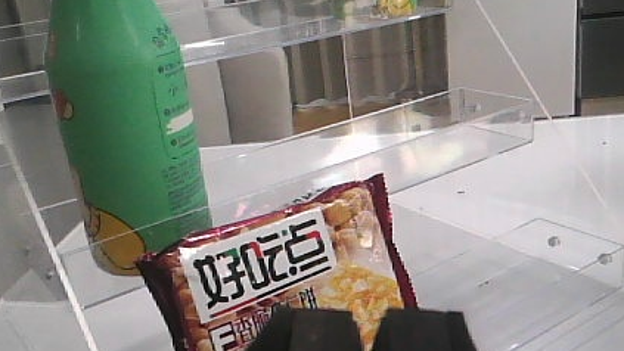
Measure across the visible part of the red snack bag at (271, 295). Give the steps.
True size ~ 13.3 cm
Edge pixels: (170, 329), (398, 253)
Size in pixels = sqrt((398 - 170)**2 + (329 - 253)**2) = 240 px
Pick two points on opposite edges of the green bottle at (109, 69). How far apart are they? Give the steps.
True size ~ 6.2 cm
Edge pixels: (50, 83), (180, 53)
Size in pixels = sqrt((180 - 50)**2 + (83 - 53)**2) = 133 px
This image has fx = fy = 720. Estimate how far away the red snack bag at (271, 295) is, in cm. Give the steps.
Depth = focal length * true size / size in pixels = 720 * 13.3 / 240 = 39.9 cm
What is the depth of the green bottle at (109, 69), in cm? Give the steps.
Depth = focal length * true size / size in pixels = 720 * 6.2 / 133 = 33.6 cm
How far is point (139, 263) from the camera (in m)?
0.346
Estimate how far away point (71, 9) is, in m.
0.341
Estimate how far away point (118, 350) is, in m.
0.505
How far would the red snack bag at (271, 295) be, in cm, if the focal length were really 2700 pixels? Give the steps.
Depth = focal length * true size / size in pixels = 2700 * 13.3 / 240 = 149.6 cm
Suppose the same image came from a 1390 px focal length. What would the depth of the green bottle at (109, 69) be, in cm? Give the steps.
Depth = focal length * true size / size in pixels = 1390 * 6.2 / 133 = 64.8 cm
